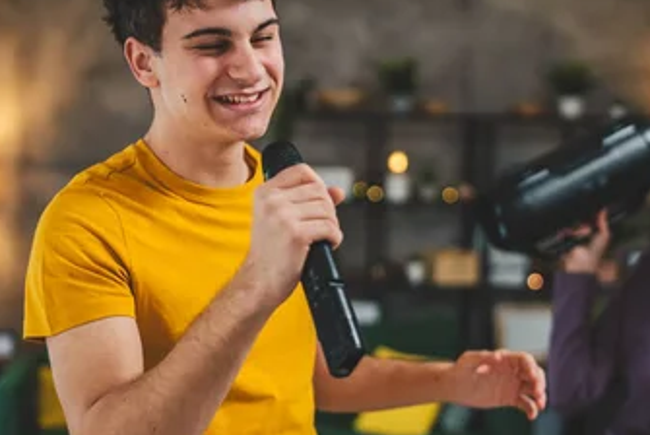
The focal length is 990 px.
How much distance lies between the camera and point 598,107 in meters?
5.41

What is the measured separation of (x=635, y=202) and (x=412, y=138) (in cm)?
345

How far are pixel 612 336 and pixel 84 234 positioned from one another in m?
1.21

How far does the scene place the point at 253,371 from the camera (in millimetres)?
1109

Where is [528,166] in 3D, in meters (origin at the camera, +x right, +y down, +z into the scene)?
(0.36, -0.09, 1.76)

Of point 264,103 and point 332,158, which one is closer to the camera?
point 264,103

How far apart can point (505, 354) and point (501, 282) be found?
3860 mm

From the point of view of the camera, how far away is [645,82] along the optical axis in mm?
5445

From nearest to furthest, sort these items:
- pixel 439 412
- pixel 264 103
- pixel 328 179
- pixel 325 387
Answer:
pixel 264 103 → pixel 325 387 → pixel 439 412 → pixel 328 179

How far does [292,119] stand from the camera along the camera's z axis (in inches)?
195

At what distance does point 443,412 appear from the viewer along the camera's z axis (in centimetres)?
403

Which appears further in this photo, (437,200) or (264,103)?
(437,200)

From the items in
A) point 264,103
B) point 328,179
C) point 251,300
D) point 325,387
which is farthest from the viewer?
point 328,179

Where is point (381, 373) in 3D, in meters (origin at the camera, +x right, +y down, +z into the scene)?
(0.08, 0.21, 1.36)

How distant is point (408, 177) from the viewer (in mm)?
5246

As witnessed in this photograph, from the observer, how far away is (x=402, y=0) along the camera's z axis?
5.28 metres

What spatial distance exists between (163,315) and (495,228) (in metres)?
0.85

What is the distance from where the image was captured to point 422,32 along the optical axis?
530 centimetres

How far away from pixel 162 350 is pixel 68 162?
4.25 meters

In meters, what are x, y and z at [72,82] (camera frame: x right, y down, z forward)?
(-1.31, -0.70, 5.07)

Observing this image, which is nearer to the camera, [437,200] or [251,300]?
[251,300]

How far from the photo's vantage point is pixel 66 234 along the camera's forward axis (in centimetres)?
100

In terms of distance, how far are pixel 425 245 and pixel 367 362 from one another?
3.99 m
